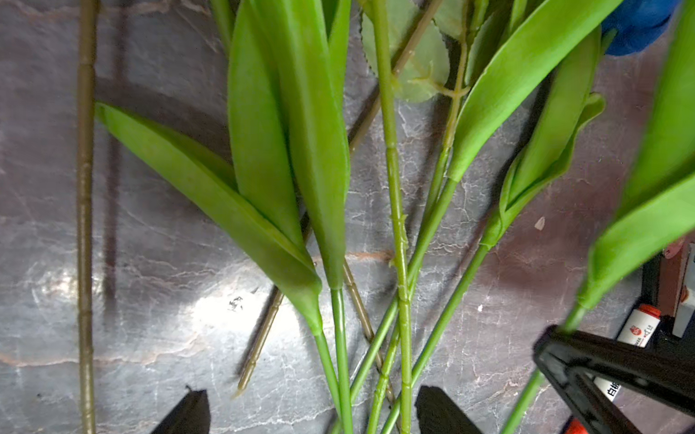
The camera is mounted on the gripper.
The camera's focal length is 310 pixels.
Between the spot at pixel column 509, row 239 and the spot at pixel column 1, row 133, the one more in the foreground is the spot at pixel column 1, row 133.
Between the spot at pixel column 200, row 90 and the spot at pixel column 474, row 293, the one more in the foreground is the spot at pixel column 200, row 90.
Between the spot at pixel column 144, row 177 and the spot at pixel column 416, row 249, the one more in the foreground is the spot at pixel column 144, row 177.
The spot at pixel column 162, row 78 sits 100 mm from the camera.
